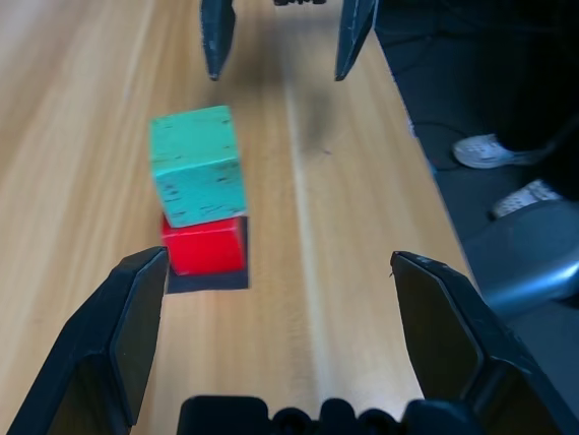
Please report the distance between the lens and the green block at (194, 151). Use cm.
about 17.4 cm
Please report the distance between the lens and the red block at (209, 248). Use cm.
about 21.1 cm
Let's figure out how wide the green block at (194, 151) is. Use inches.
about 1.5 in
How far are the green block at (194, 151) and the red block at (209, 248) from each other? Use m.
about 0.056 m
